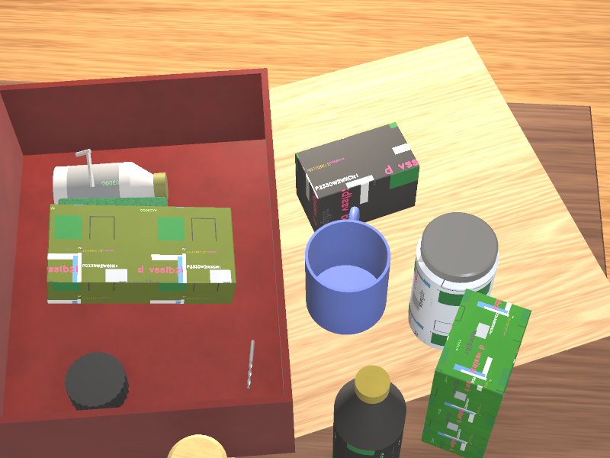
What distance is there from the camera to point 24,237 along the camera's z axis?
1.24 meters

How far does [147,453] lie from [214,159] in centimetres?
37.6

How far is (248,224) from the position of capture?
48.96 inches

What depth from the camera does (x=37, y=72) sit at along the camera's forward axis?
2298 millimetres

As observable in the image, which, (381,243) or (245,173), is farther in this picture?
(245,173)

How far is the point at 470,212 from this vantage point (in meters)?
1.25

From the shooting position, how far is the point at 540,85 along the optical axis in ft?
7.42

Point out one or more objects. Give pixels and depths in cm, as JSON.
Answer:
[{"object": "hex key", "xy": [89, 165], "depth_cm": 120.6}, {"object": "box", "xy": [473, 374], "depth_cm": 96.7}]

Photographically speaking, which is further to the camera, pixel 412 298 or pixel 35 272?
pixel 35 272

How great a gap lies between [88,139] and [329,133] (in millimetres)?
284

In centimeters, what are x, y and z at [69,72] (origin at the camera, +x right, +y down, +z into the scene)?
(-49.0, -32.6, 229.7)

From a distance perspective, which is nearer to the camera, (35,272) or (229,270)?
(229,270)

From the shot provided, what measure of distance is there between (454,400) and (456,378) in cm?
4.2

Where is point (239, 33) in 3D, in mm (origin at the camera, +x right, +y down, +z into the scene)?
(-140, -414, 2351)

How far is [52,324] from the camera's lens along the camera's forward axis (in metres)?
1.18

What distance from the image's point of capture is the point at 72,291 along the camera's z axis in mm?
1054

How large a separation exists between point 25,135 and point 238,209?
260 mm

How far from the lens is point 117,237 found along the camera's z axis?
3.537 ft
